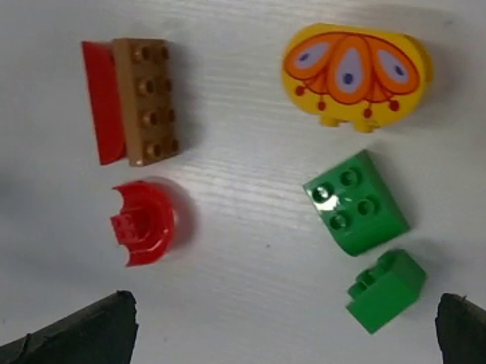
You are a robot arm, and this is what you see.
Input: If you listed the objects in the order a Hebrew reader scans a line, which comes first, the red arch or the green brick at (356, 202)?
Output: the green brick
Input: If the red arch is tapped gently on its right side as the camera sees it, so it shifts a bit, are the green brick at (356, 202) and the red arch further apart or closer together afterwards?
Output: further apart
